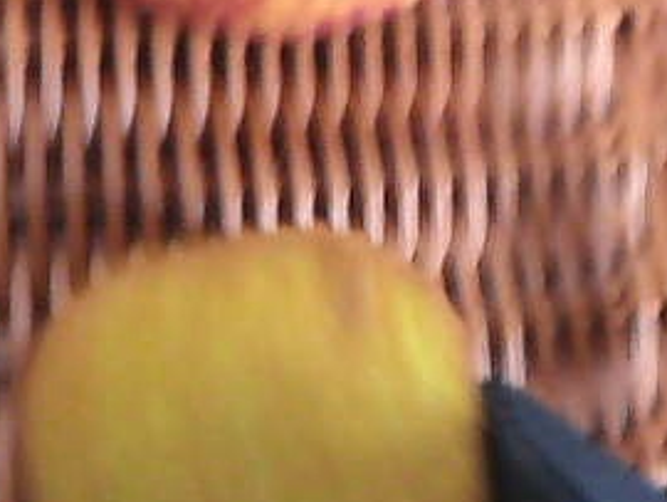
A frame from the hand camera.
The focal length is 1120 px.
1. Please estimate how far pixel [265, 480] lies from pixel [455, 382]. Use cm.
2.2
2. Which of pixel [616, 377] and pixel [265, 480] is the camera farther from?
pixel [616, 377]
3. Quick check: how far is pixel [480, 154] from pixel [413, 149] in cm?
1.0
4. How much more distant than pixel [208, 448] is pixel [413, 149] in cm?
5.9
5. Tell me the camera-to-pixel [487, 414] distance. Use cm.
12.0
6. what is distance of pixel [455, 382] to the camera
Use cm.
11.6
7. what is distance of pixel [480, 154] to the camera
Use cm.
16.9
